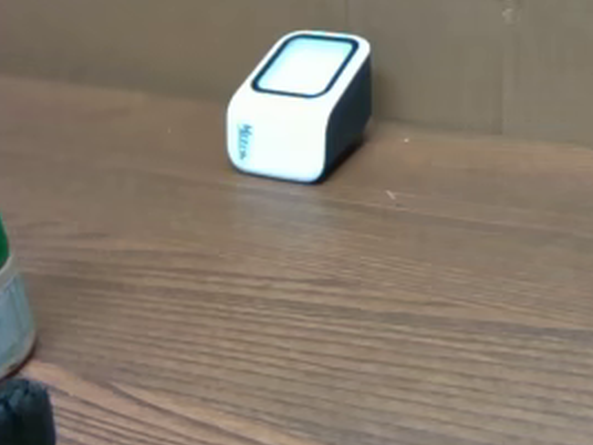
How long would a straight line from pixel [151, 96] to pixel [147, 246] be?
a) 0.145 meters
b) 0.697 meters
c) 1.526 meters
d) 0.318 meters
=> d
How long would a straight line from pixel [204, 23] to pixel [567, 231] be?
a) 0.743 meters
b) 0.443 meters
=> b
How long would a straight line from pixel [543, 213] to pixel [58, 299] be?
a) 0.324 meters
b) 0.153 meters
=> a
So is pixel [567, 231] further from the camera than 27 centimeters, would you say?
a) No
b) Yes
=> b
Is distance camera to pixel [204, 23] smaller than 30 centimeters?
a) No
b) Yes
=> a
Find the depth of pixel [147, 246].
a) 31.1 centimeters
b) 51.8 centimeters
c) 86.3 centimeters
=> b
